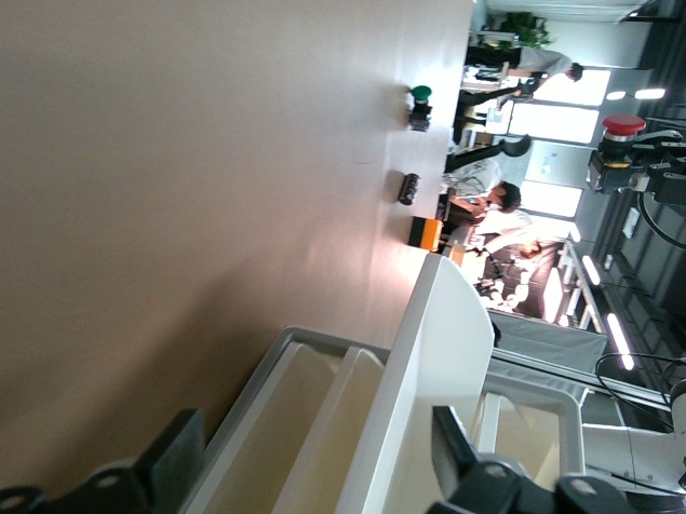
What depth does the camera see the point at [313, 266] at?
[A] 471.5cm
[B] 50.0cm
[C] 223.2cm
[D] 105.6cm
B

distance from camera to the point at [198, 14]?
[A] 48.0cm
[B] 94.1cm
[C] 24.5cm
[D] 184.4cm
C

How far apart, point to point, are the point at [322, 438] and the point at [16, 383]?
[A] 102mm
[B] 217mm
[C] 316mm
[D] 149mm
B

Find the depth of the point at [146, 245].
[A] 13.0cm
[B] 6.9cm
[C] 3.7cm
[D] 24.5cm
D

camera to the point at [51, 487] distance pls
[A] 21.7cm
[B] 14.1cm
A

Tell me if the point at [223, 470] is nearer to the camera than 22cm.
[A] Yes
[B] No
B

